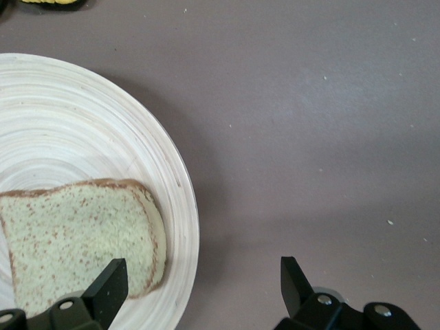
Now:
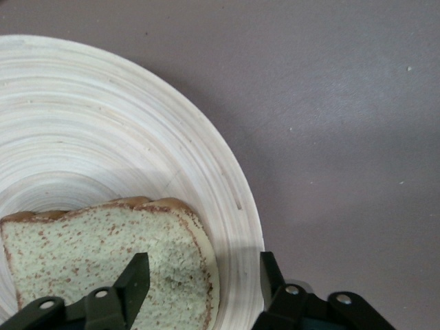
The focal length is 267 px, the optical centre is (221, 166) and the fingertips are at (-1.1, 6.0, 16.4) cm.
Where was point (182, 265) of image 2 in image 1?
[135, 229]
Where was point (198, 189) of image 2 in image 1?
[150, 171]
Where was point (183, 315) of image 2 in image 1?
[136, 267]
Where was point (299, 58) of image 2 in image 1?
[237, 69]
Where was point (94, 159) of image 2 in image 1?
[71, 148]
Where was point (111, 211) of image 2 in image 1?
[82, 188]
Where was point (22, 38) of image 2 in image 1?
[14, 55]
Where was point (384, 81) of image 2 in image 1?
[306, 87]
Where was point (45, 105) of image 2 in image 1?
[32, 106]
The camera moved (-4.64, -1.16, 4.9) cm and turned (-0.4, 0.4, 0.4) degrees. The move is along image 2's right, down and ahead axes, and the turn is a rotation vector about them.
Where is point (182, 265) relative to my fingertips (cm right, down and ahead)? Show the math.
In image 1: (135, 229)
Lens distortion: small
Without the rotation = (135, 229) rotated by (0.4, -0.4, -0.4) degrees = (134, 228)
Disparity in x = 134 - 182 = -48 px
Pixels from centre = 134 - 221 = -87 px
Depth = (focal length * move right - pixels from centre * move ahead) / disparity = (267 * (-4.64) - (-87) * 4.9) / (-48) = (-1238.88 - (-426.3)) / (-48) = -812.58 / (-48) = 16.9 cm
Right of the camera = (x - centre x) * depth / focal length = (182 - 221) * 16.9 / 267 = -2.5 cm
Down from the camera = (y - centre y) * depth / focal length = (265 - 166) * 16.9 / 267 = 6.3 cm
From the fingertips = (right, down, depth) - fingertips = (-2.5, 6.3, 16.9) - (-1.1, 6.0, 16.4) = (-1.4, 0.3, 0.5) cm
Would the fingertips close on that exact spot? maybe
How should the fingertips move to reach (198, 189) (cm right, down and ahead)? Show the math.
In image 1: (150, 171)
Lens distortion: small
Without the rotation = (150, 171) rotated by (0.4, -0.4, -0.4) degrees = (148, 170)
Disparity in x = 148 - 198 = -50 px
Pixels from centre = 148 - 221 = -73 px
Depth = (focal length * move right - pixels from centre * move ahead) / disparity = (267 * (-4.64) - (-73) * 4.9) / (-50) = (-1238.88 - (-357.7)) / (-50) = -881.18 / (-50) = 17.6 cm
Right of the camera = (x - centre x) * depth / focal length = (198 - 221) * 17.6 / 267 = -1.5 cm
Down from the camera = (y - centre y) * depth / focal length = (189 - 166) * 17.6 / 267 = 1.5 cm
From the fingertips = (right, down, depth) - fingertips = (-1.5, 1.5, 17.6) - (-1.1, 6.0, 16.4) = (-0.4, -4.5, 1.2) cm
Would the fingertips close on that exact spot? no
